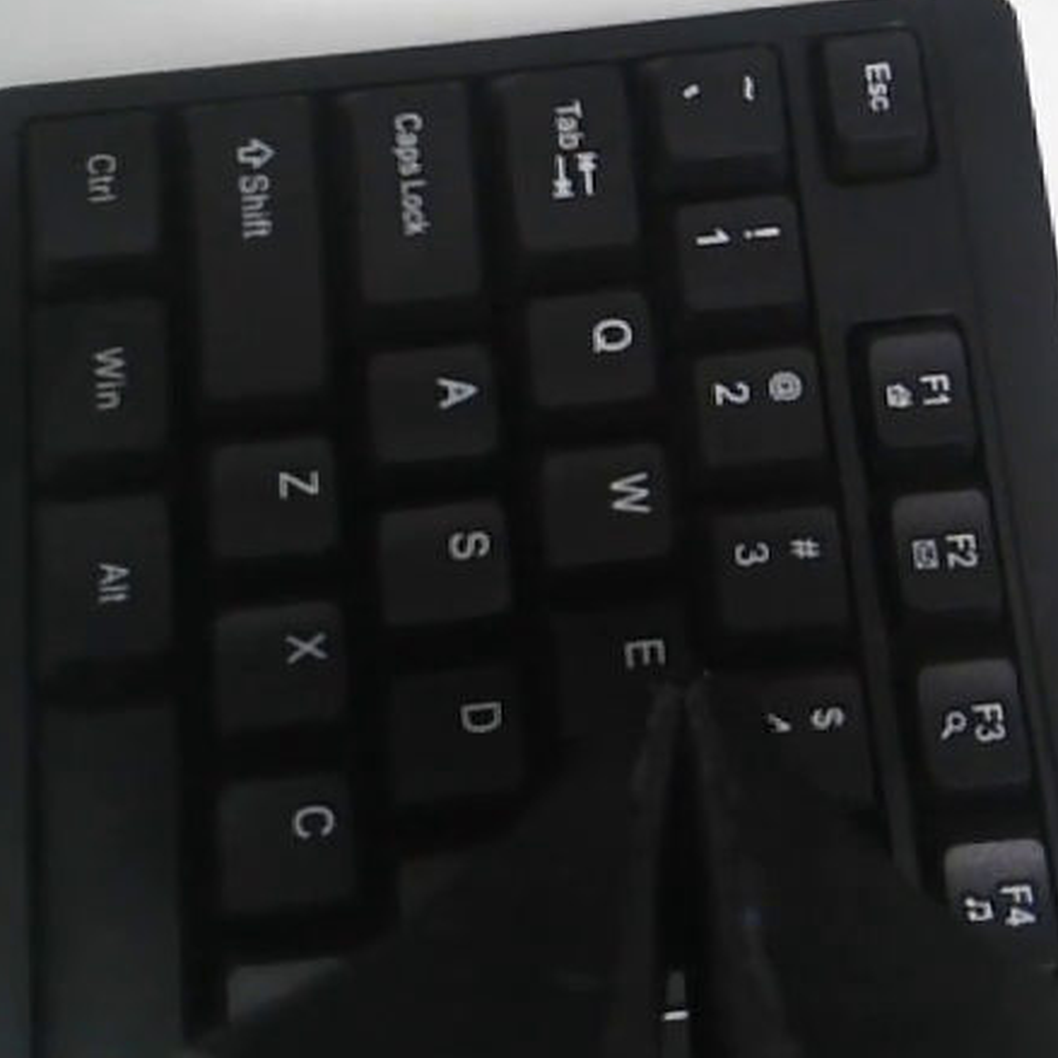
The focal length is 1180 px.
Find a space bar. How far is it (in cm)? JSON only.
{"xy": [112, 950], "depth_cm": 12.9}
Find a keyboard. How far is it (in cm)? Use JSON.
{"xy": [389, 408], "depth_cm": 13.8}
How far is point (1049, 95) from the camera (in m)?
0.158
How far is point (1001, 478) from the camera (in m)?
0.138
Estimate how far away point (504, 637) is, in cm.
13.4
